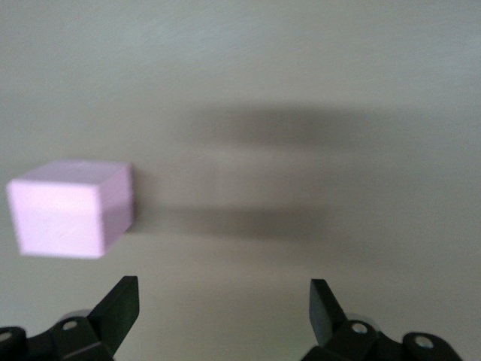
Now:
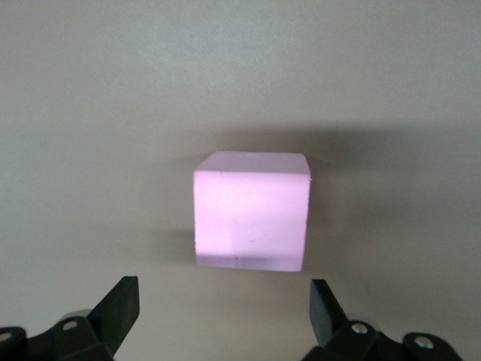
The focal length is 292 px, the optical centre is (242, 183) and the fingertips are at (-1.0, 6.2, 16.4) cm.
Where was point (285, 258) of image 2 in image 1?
[87, 246]
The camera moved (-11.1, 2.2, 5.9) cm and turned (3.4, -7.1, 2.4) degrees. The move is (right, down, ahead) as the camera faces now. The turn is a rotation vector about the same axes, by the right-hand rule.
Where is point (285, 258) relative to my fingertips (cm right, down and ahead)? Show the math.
Same point in image 1: (87, 246)
Lens distortion: small
With the camera's turn undone = (87, 246) rotated by (-3.4, 7.1, -2.4) degrees = (132, 266)
Disparity in x = 132 - 285 = -153 px
Pixels from centre = 132 - 242 = -110 px
Depth = (focal length × move right - pixels from centre × move ahead) / disparity = (292 × (-11.1) - (-110) × 5.9) / (-153) = (-3241.2 - (-649)) / (-153) = -2592.2 / (-153) = 16.9 cm
Right of the camera = (x - centre x) × depth / focal length = (285 - 242) × 16.9 / 292 = 2.5 cm
Down from the camera = (y - centre y) × depth / focal length = (258 - 183) × 16.9 / 292 = 4.3 cm
Offset = (right, down, depth) - fingertips = (2.5, 4.3, 16.9) - (-1.0, 6.2, 16.4) = (3.5, -1.9, 0.5) cm
Would the fingertips close on that exact spot? maybe
